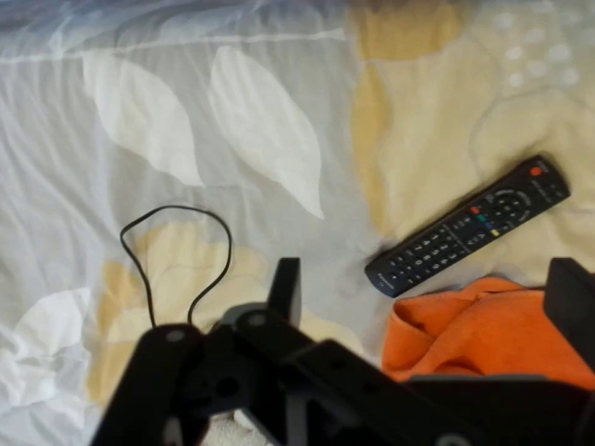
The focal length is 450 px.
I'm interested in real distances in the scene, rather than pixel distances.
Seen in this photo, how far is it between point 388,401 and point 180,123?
1.552 ft

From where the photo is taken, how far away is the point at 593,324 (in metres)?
0.124

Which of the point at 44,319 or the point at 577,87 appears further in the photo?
the point at 44,319

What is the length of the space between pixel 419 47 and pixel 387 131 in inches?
3.14

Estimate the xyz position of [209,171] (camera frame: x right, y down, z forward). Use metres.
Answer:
(-0.097, -0.057, 0.517)

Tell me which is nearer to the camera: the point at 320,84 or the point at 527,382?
the point at 527,382

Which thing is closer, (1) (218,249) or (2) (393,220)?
(2) (393,220)

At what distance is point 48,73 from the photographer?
1.773ft

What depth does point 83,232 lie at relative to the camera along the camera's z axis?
1.995 feet

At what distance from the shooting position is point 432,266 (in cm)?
45.1

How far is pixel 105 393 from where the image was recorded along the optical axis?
715 mm

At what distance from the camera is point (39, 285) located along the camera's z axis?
672mm

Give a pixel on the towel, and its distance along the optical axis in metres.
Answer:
(492, 328), 0.444 metres

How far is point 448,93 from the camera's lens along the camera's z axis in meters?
0.404

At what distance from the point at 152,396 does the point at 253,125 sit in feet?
1.357

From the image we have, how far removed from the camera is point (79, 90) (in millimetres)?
536

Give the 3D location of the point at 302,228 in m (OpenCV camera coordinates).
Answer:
(0.006, 0.007, 0.503)

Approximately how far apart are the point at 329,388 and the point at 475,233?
37.8 cm
